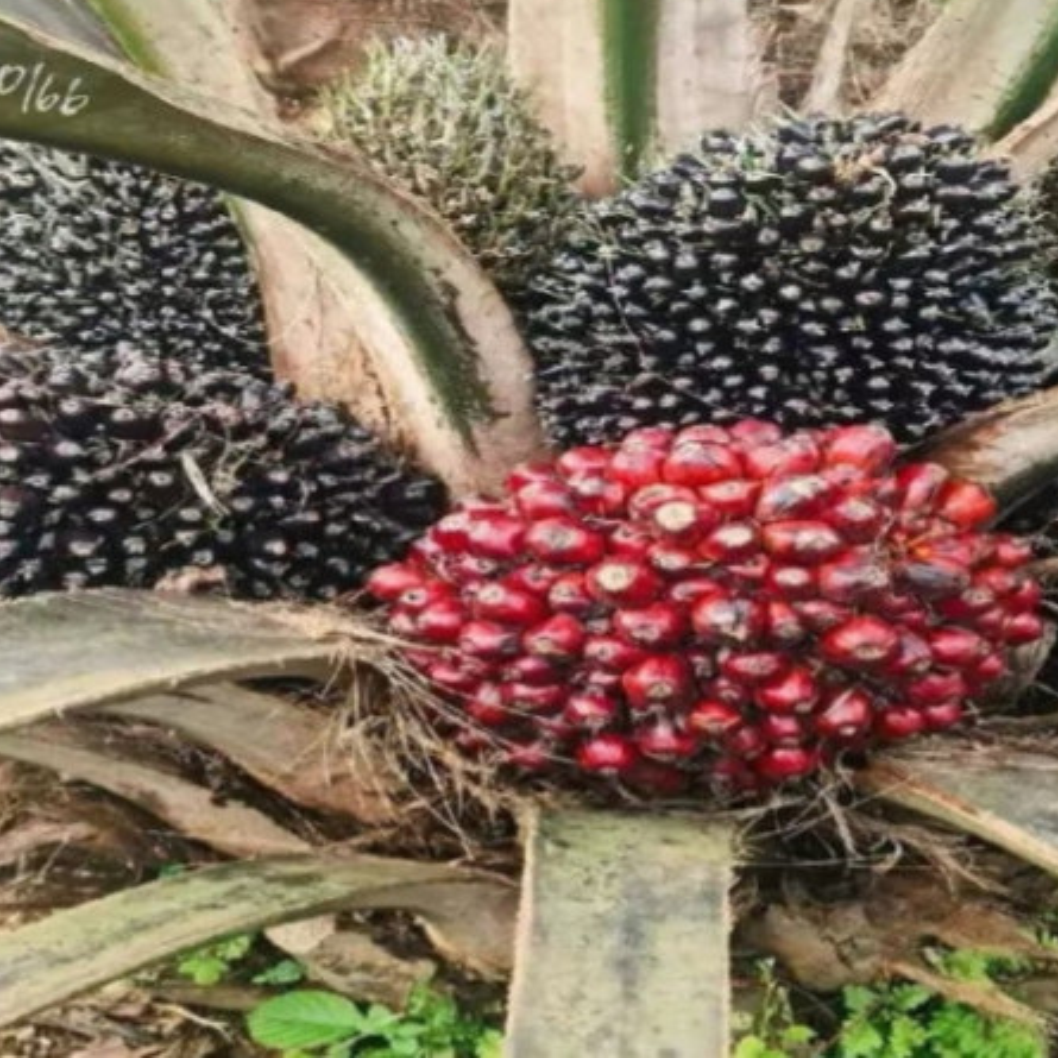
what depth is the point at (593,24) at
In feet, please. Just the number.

5.8

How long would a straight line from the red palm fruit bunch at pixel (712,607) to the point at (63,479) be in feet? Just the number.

1.4

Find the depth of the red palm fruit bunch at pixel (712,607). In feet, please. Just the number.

5.0

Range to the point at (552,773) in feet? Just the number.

5.4

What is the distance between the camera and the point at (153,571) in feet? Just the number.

5.5

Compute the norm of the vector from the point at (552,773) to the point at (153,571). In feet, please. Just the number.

0.9

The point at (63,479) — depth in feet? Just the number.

5.4

